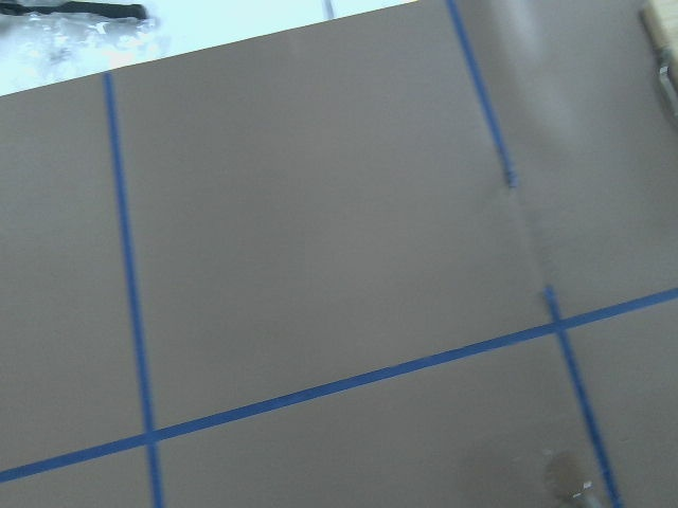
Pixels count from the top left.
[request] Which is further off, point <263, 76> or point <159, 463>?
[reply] point <263, 76>
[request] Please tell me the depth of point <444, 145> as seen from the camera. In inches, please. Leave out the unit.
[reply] 20.9
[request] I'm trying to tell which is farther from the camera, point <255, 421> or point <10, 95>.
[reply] point <10, 95>
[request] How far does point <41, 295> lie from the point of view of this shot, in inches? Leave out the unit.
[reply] 19.3
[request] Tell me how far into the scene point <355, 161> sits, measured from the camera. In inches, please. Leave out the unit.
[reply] 20.7
